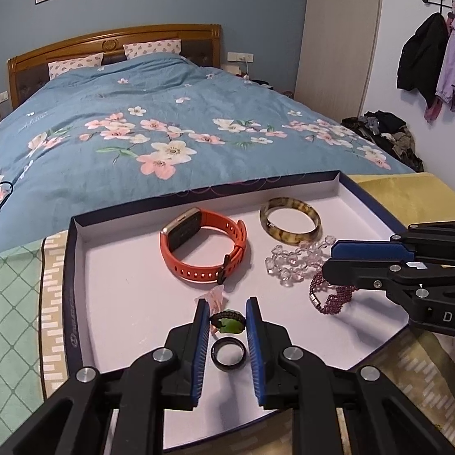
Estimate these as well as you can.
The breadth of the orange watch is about 6.5 cm.
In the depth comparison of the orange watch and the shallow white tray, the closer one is the shallow white tray.
